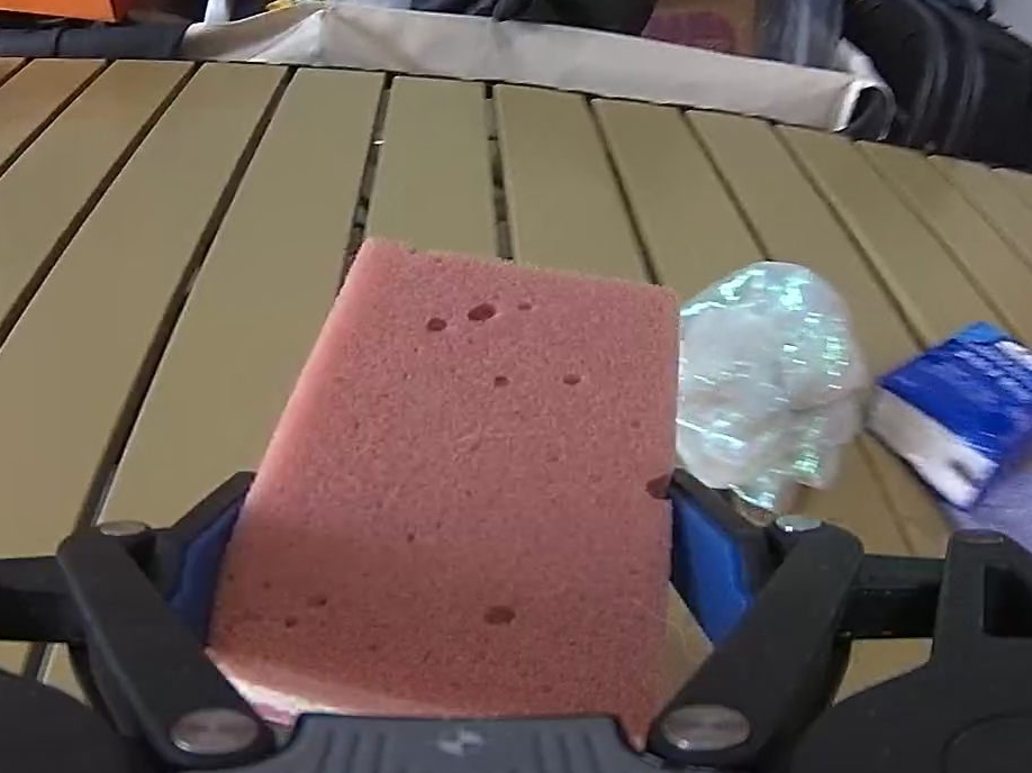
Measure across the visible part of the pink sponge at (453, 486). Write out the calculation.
Actual size ≈ 6.3 cm
Endpoints: (256, 475), (660, 498)
Size in pixels = √((660 − 256)² + (498 − 475)²) = 405 px
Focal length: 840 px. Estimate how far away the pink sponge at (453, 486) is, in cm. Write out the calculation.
Distance from the camera = focal length × actual size ÷ size in pixels = 840 × 6.3 ÷ 405 = 13.1 cm
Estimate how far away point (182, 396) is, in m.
0.252
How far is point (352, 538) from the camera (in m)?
0.119
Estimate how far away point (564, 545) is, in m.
0.119
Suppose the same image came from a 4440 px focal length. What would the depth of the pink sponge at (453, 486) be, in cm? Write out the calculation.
Distance from the camera = focal length × actual size ÷ size in pixels = 4440 × 6.3 ÷ 405 = 69.1 cm
